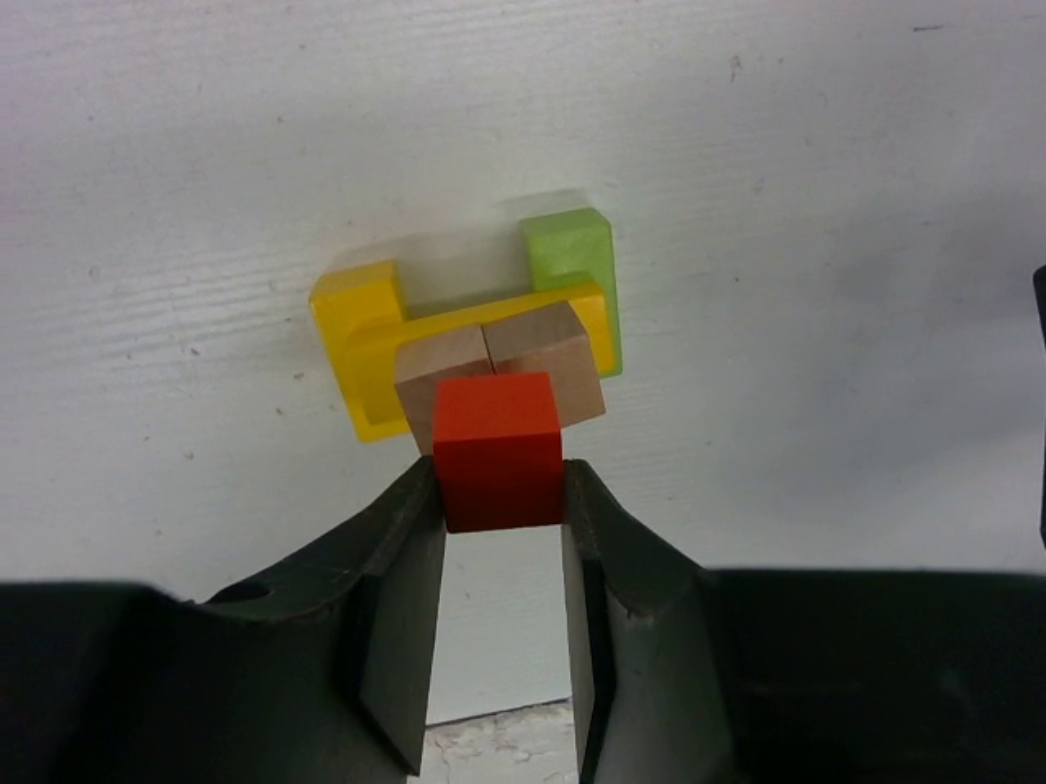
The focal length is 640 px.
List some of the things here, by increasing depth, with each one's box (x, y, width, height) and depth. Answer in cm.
- brown wooden cube: [482, 302, 123, 124], 16.1 cm
- brown wooden cube: [396, 325, 98, 129], 16.5 cm
- yellow block: [311, 261, 305, 180], 18.6 cm
- green block: [520, 207, 103, 169], 18.7 cm

